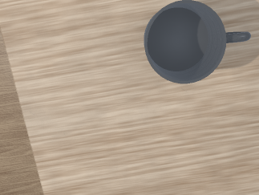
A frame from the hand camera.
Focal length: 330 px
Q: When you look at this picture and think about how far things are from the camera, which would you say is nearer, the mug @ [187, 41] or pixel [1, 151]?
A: mug @ [187, 41]
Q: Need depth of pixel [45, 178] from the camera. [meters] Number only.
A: 0.495
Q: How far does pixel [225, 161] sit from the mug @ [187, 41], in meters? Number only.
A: 0.183
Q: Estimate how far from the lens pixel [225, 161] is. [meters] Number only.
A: 0.480
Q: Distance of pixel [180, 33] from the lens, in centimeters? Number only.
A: 44.2
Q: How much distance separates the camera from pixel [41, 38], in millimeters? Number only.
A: 453
